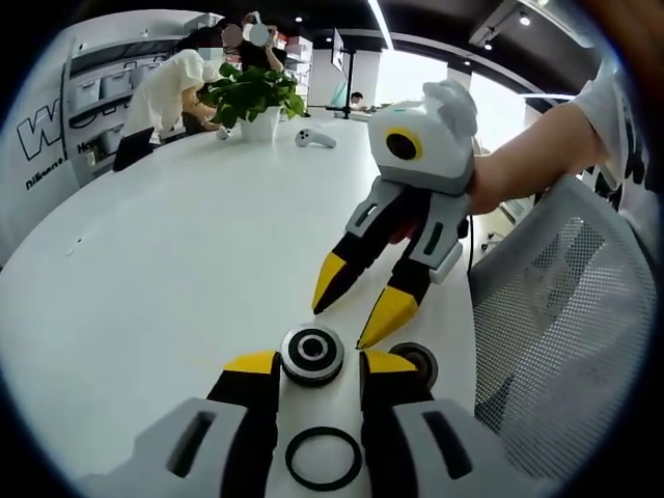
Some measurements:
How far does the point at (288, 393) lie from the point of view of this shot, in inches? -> 5 inches
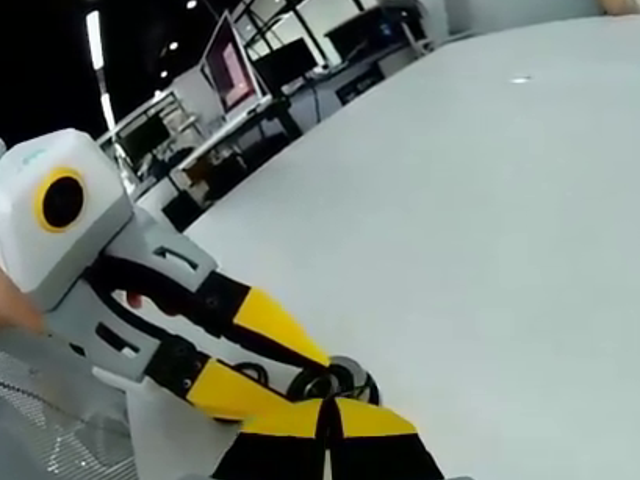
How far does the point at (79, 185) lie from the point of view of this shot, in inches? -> 4 inches
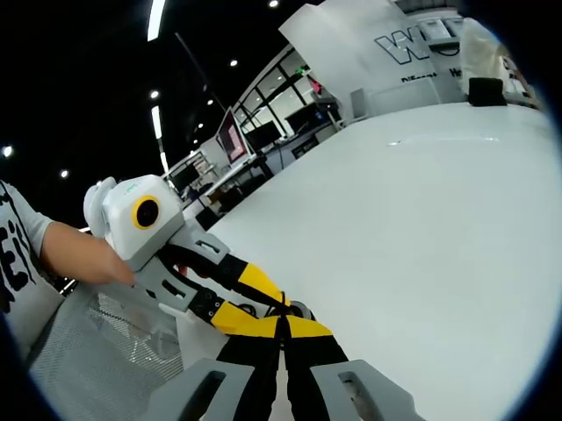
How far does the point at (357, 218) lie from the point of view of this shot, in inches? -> 9 inches
